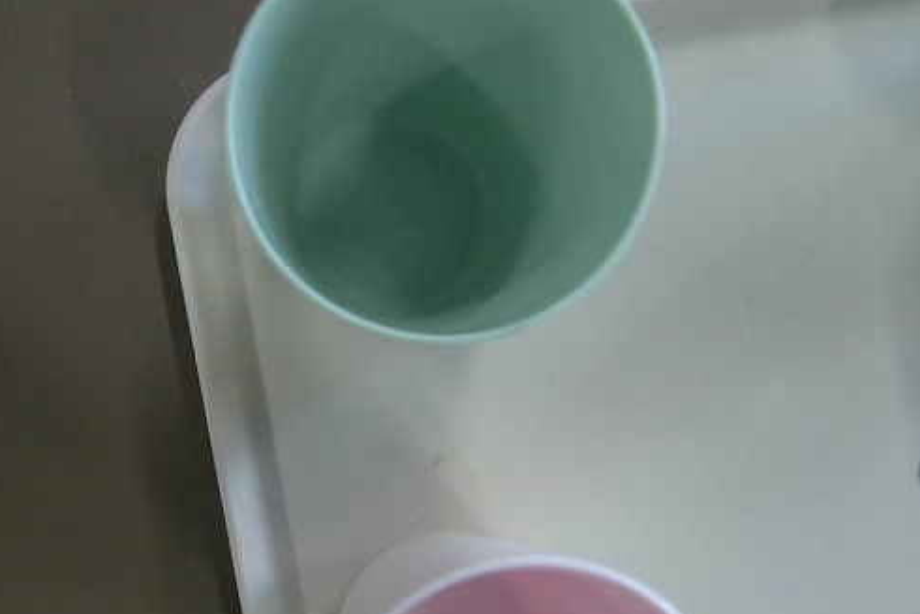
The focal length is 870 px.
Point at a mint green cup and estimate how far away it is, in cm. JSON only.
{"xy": [444, 122], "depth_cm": 22.6}
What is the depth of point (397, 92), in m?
0.217
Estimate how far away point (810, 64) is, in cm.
24.4
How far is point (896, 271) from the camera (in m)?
0.244
